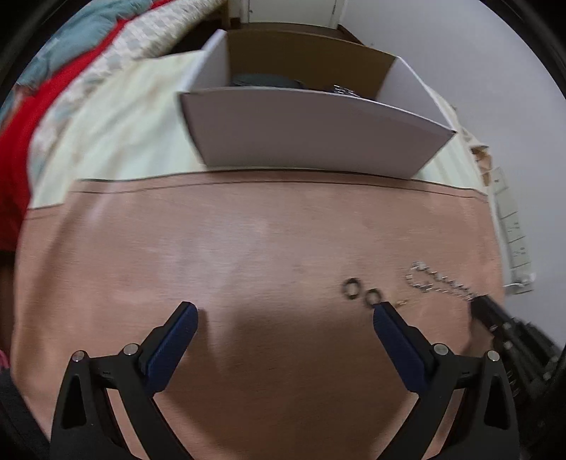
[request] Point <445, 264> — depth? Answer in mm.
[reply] 149 mm
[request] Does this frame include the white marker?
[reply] nope
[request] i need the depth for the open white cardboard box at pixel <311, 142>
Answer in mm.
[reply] 131 mm
